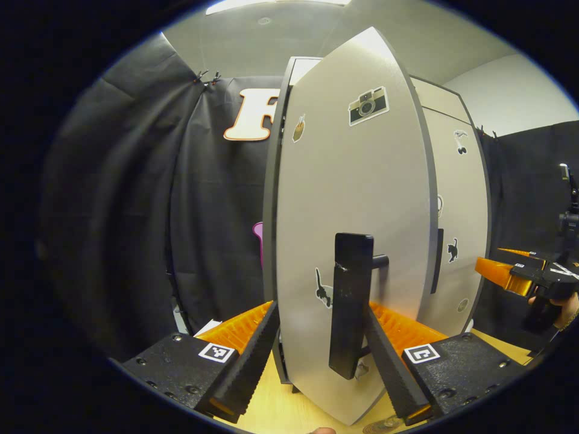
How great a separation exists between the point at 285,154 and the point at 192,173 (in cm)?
46.8

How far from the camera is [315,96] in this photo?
0.238 metres

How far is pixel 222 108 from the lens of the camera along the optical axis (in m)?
0.634

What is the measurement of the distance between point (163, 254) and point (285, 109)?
592mm

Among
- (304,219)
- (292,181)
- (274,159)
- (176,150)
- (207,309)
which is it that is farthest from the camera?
(207,309)

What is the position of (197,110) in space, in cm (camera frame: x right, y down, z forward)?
(-40.5, -49.3, 61.6)

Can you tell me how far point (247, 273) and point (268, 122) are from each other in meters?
0.618

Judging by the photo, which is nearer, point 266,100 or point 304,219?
point 304,219

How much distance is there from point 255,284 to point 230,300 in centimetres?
13.5

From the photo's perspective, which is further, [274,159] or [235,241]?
[235,241]

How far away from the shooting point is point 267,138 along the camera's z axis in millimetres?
621

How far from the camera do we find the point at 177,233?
585mm

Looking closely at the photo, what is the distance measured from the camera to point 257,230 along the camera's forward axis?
644 mm

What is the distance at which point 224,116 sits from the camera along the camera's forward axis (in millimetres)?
633

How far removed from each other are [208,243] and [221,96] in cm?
68.4

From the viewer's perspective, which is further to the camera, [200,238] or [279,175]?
[200,238]

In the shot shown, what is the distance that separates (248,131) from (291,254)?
565 mm

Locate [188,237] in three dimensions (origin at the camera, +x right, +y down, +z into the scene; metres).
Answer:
(-0.357, 0.077, 0.606)

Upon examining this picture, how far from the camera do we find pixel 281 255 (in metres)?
0.292

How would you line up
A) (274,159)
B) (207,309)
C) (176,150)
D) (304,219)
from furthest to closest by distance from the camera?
(207,309)
(176,150)
(274,159)
(304,219)

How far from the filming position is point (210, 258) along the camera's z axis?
640 mm

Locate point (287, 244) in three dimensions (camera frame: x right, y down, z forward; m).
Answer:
(-0.004, 0.045, 0.276)

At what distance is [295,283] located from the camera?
0.254m
